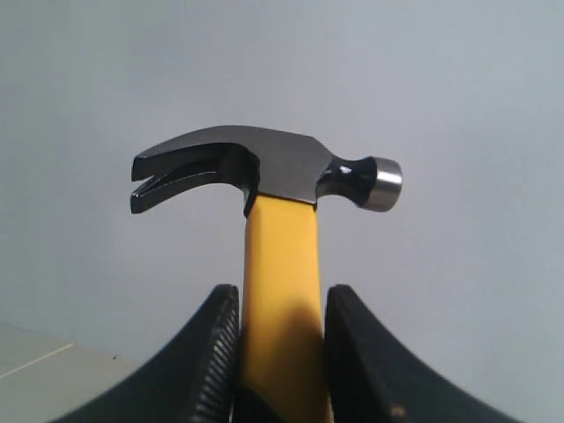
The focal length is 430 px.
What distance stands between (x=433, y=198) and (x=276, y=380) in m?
0.412

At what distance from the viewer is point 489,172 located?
437 mm

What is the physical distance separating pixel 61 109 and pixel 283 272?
71.9 cm

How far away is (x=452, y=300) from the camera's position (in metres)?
0.479

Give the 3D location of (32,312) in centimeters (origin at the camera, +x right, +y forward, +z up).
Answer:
(-49.6, 87.4, -23.5)

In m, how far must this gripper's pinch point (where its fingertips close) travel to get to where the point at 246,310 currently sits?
0.019

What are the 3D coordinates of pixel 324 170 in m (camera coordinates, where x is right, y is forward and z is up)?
(0.014, 0.143, 0.008)

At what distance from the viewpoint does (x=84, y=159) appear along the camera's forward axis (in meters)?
0.716

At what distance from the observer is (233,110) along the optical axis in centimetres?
56.5

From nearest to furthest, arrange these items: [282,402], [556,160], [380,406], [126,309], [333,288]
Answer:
[380,406] < [282,402] < [333,288] < [556,160] < [126,309]

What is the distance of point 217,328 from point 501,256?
1.408ft

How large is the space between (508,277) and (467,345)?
0.303 feet

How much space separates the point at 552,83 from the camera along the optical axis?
39.5 cm

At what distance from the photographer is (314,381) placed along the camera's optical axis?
9.6 centimetres

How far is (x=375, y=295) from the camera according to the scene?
0.521 meters

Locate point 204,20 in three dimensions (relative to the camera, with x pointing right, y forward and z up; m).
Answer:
(-0.099, 0.561, 0.223)

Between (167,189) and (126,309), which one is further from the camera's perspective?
(126,309)

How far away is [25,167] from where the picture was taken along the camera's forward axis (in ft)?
2.598

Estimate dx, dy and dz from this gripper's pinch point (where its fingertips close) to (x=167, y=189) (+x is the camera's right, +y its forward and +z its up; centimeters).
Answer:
(-4.5, 4.7, 3.5)

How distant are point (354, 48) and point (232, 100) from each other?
0.561ft

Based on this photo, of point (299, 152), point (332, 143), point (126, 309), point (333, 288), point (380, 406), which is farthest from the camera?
point (126, 309)

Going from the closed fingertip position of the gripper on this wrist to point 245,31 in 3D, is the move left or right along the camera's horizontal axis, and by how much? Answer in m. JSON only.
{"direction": "left", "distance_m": 0.045}

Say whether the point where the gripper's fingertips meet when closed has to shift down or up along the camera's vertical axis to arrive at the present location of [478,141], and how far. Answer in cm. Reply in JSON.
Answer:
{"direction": "up", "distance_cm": 8.7}

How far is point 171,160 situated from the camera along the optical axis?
15.7 centimetres

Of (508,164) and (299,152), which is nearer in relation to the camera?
(299,152)

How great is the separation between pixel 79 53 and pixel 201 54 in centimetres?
22.7
